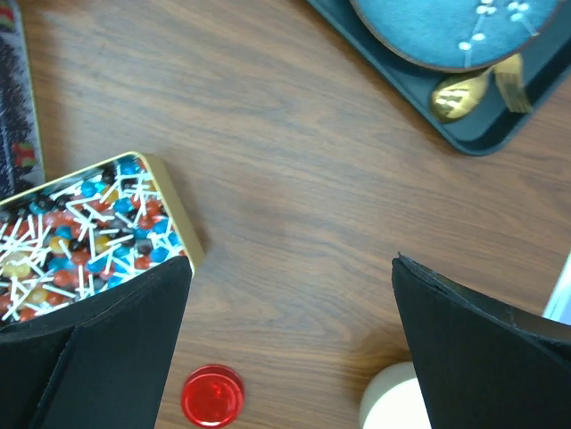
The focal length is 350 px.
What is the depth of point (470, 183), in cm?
35.3
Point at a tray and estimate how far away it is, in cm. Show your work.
Position in the image: (20, 152)
Edge pixels: (22, 27), (22, 190)
Size in pixels = 190 - 27 = 163 px
Physical size: about 14.1 cm
Depth = focal length * physical size / size in pixels = 350 * 14.1 / 163 = 30.3 cm
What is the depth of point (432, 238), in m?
0.36
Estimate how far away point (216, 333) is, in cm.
35.3
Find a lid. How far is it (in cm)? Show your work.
Position in the image: (212, 391)
Edge pixels: (181, 396), (244, 396)
Size in pixels = 244 - 181 = 63 px
Physical size: about 6.2 cm
Depth = focal length * physical size / size in pixels = 350 * 6.2 / 63 = 34.4 cm
